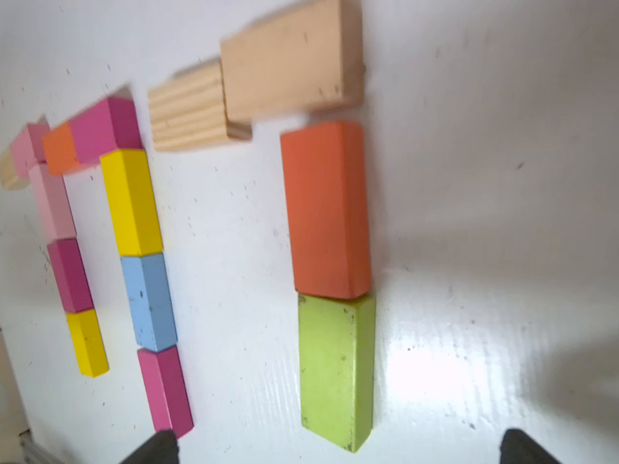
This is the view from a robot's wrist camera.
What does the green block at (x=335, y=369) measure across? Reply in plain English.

I'd estimate 33 millimeters.

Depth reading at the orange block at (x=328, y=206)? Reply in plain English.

121 millimeters, roughly.

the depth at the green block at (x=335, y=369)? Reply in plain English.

About 134 millimeters from the camera.

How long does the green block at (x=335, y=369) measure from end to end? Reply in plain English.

Maybe 61 millimeters.

